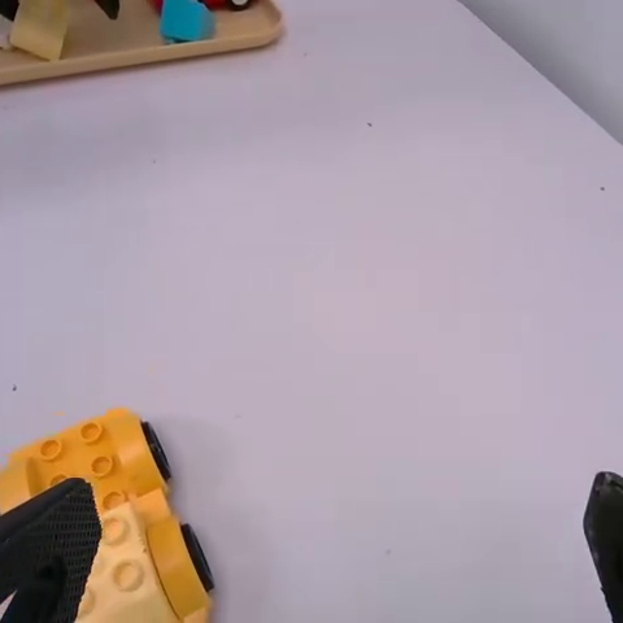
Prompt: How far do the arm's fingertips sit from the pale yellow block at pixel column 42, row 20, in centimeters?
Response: About 42.8 centimeters.

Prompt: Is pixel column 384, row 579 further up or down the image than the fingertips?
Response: Down.

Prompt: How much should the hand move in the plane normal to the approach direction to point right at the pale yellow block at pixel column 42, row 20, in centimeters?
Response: Left by 21.6 centimeters, then up by 10.7 centimeters.

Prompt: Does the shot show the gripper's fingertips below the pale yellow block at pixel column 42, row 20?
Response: Yes.

